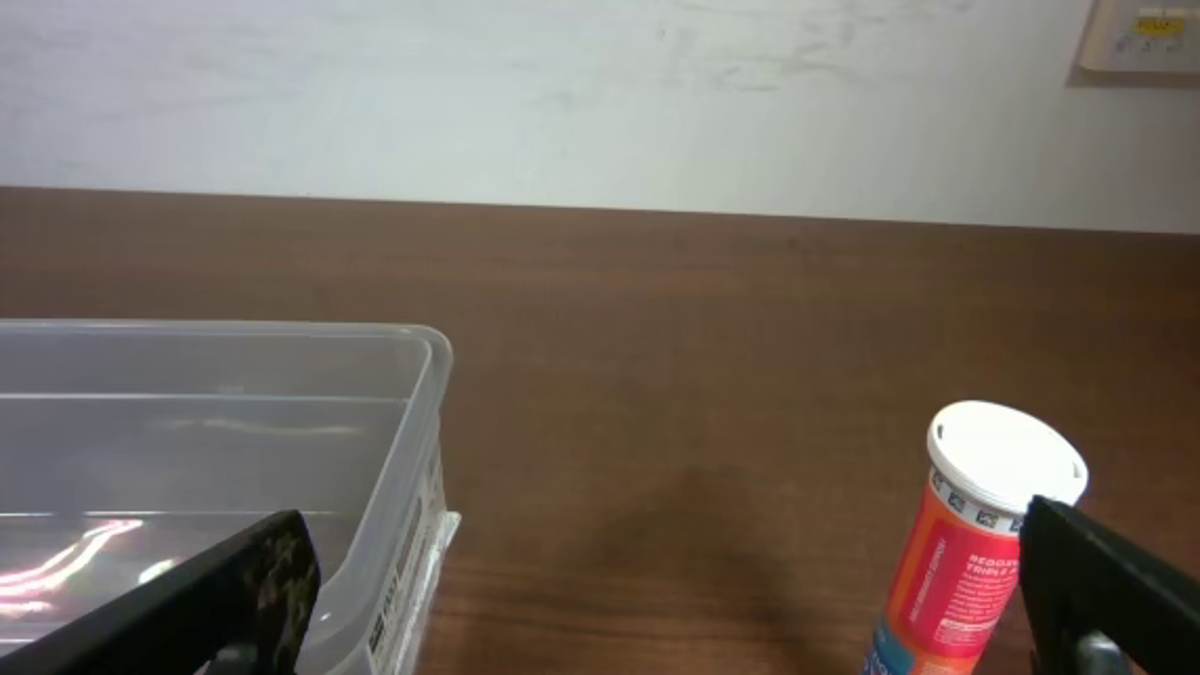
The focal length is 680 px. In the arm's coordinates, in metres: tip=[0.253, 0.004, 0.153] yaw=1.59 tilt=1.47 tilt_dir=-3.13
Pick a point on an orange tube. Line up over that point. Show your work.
Orange tube: pixel (961, 552)
Spot straight below the gripper: below the image
Error right in the image ≈ 0.077 m
Error up in the image ≈ 0.043 m
Image right, in the arm's axes = (cos(yaw), sin(yaw)) = (cos(1.59), sin(1.59)) = (-0.019, 1.000)
Image up, in the arm's axes = (-sin(yaw), cos(yaw)) = (-1.000, -0.019)
Move = error right × image right + error up × image up = 0.077 × (-0.019, 1.000) + 0.043 × (-1.000, -0.019) = (-0.044, 0.076) m
New position = tip + move = (0.253, 0.004) + (-0.044, 0.076) = (0.209, 0.080) m
Distance to move = √((-0.044)² + 0.076²) = 0.088 m
Lined up already (within 0.02 m)? 0.088 ≥ 0.02, so no
